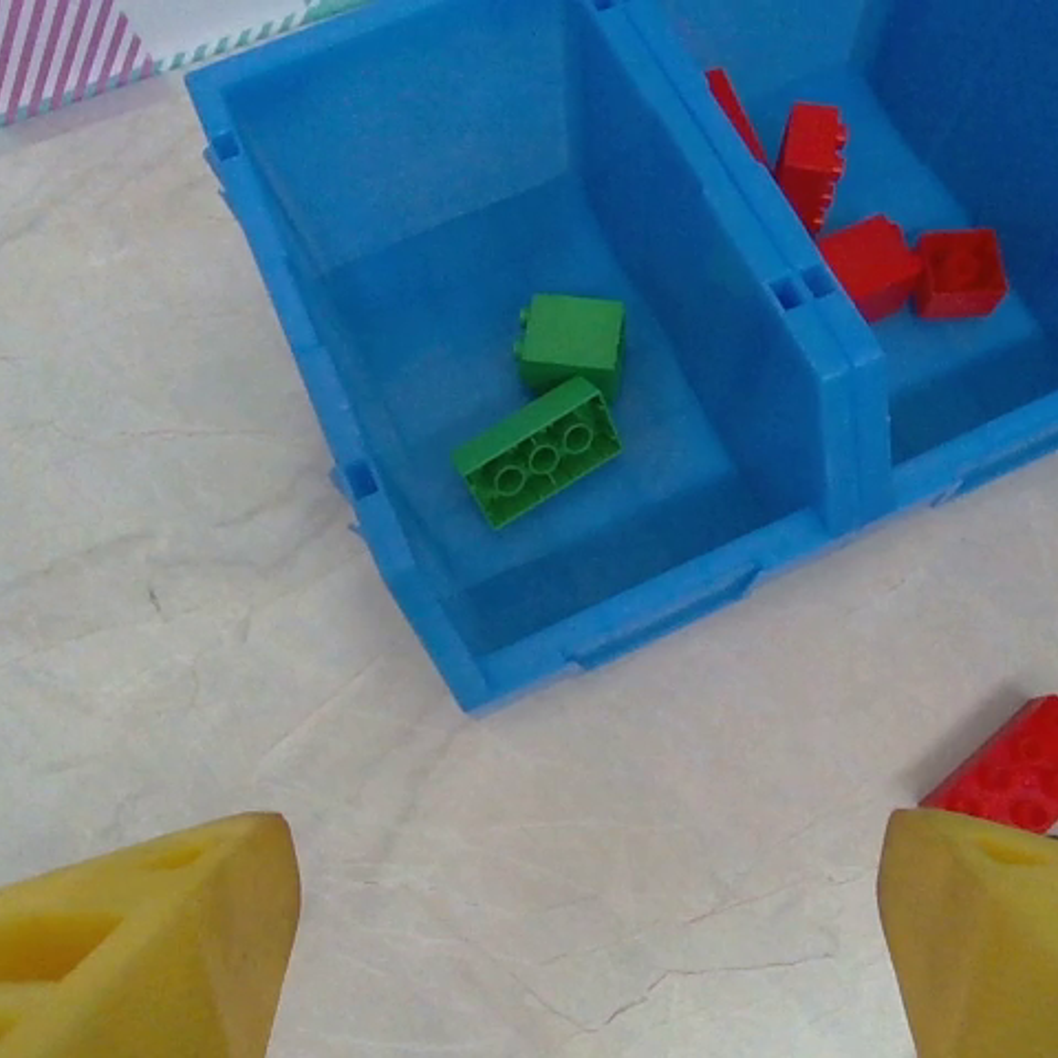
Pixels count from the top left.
If the aim is to nudge the green brick at (558, 439) so it ends up further from the red lego at (1039, 765), should the gripper contact the green brick at (558, 439) on its right or left side from the camera's perspective?
Answer:
right
If the aim is to nudge the green brick at (558, 439) so it ends up nearer the red lego at (1039, 765), should the gripper contact the green brick at (558, 439) on its right or left side from the camera's perspective?
Answer:
left
If a horizontal line sweeps up the photo from its bottom edge, which would it touch first, the green lego at (574, 336) or the red lego at (1039, 765)?
Answer:
the red lego
